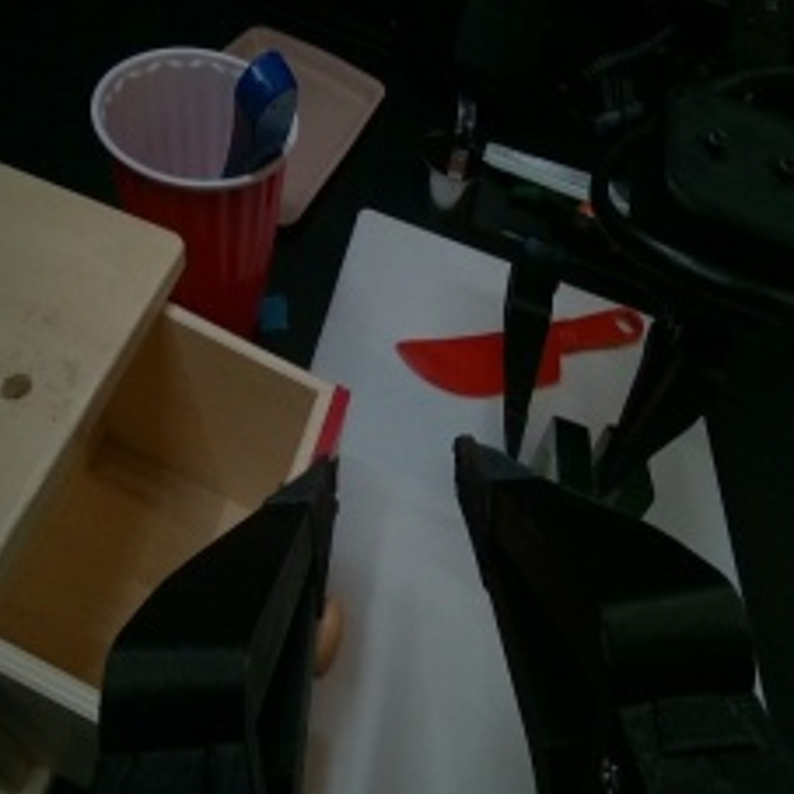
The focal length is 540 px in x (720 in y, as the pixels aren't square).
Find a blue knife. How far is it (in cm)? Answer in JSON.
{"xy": [264, 99], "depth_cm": 20.6}
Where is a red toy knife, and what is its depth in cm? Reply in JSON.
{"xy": [477, 365], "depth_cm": 35.8}
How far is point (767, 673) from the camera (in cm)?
28.8
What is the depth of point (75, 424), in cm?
16.6
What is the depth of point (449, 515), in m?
0.299
